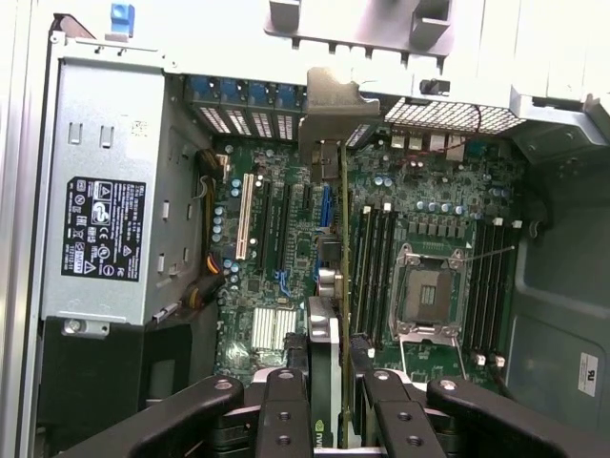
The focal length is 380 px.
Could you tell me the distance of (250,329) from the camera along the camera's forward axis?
0.389 metres

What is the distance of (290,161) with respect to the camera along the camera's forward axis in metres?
0.387

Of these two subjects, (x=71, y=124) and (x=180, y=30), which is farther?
(x=180, y=30)

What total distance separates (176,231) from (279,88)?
5.35 inches

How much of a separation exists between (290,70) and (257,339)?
10.26 inches

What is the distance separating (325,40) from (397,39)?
0.078 m

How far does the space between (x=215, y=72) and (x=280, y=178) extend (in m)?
0.162

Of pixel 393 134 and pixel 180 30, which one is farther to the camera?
pixel 180 30

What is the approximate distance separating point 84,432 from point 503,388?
1.233ft

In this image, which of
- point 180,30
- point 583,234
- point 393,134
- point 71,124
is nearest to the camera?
point 71,124

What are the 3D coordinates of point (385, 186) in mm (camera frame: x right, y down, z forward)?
(85, -49, 390)

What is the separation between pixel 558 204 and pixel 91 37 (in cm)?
41.1

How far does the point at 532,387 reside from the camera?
354 mm

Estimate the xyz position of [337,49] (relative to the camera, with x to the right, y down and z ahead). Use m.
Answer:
(0.037, -0.200, 0.405)

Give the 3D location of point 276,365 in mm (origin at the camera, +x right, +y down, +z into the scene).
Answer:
(-28, 136, 387)

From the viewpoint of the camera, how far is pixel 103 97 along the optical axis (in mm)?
239

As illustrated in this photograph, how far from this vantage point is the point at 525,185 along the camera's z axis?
390mm

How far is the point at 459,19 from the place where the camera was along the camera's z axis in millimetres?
409

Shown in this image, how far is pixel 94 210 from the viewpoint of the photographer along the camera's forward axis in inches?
9.45

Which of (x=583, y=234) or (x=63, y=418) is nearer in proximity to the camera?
(x=63, y=418)

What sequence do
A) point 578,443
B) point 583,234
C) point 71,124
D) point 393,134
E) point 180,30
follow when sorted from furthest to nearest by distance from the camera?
1. point 180,30
2. point 393,134
3. point 583,234
4. point 71,124
5. point 578,443

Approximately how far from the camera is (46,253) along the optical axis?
24.0 centimetres

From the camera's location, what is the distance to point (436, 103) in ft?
0.949
